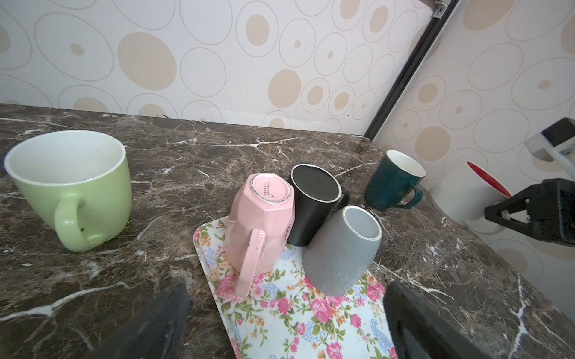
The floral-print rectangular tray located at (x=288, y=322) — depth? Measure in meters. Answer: 0.239 m.
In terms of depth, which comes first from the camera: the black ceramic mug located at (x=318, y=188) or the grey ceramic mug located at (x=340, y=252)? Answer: The grey ceramic mug.
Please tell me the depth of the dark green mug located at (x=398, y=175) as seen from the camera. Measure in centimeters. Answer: 39.5 cm.
